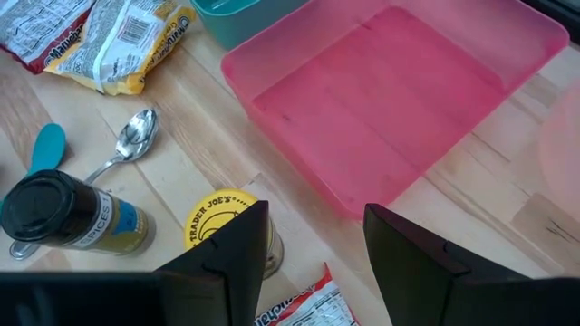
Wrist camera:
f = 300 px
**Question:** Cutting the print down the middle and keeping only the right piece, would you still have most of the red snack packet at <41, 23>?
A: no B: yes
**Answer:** A

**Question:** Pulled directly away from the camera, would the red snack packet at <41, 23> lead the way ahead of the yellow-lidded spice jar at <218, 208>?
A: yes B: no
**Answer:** A

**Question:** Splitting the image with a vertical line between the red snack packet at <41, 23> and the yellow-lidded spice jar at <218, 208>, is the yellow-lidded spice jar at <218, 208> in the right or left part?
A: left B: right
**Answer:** B

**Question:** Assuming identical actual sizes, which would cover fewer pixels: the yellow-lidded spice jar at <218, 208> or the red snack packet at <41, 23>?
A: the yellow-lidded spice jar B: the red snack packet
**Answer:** B

